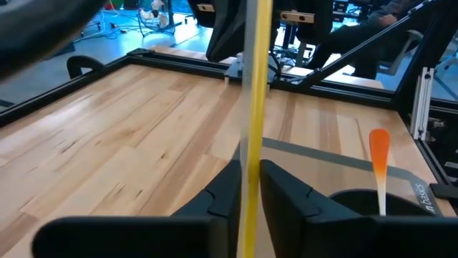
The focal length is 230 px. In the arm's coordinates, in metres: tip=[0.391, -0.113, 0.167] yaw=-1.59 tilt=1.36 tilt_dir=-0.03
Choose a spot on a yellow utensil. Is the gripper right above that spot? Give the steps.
Yellow utensil: at (255, 85)
Going straight down, the gripper lands at: (252, 172)
Error right in the picture ≈ -0.001 m
Error up in the picture ≈ 0.012 m
Picture right, in the arm's axes = (cos(yaw), sin(yaw)) = (cos(-1.59), sin(-1.59)) = (-0.019, -1.000)
Picture up, in the arm's axes = (-sin(yaw), cos(yaw)) = (1.000, -0.019)
Move = error right × picture right + error up × picture up = -0.001 × (-0.019, -1.000) + 0.012 × (1.000, -0.019) = (0.012, 0.001) m
Target = tip + move = (0.391, -0.113) + (0.012, 0.001) = (0.403, -0.112) m
Distance to move = √(0.012² + 0.001²) = 0.012 m
Lined up (within 0.02 m)? 0.012 < 0.02, so yes
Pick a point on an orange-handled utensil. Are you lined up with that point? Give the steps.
Orange-handled utensil: at (378, 155)
Going straight down, the gripper lands at: (252, 172)
Error right in the picture ≈ 0.153 m
Error up in the picture ≈ 0.113 m
Picture right, in the arm's axes = (cos(yaw), sin(yaw)) = (cos(-1.59), sin(-1.59)) = (-0.019, -1.000)
Picture up, in the arm's axes = (-sin(yaw), cos(yaw)) = (1.000, -0.019)
Move = error right × picture right + error up × picture up = 0.153 × (-0.019, -1.000) + 0.113 × (1.000, -0.019) = (0.110, -0.155) m
Target = tip + move = (0.391, -0.113) + (0.110, -0.155) = (0.501, -0.268) m
Distance to move = √(0.110² + (-0.155)²) = 0.190 m
Lined up (within 0.02 m)? 0.190 ≥ 0.02, so no
